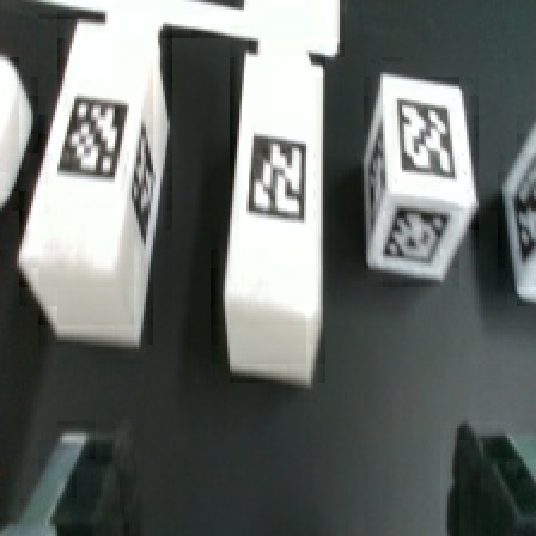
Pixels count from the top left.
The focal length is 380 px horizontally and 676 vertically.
How wide is the small tagged block, so I know how far to open the claw?
approx. 41 millimetres
Can you tell how far the small tagged block is from the camera?
approx. 135 millimetres
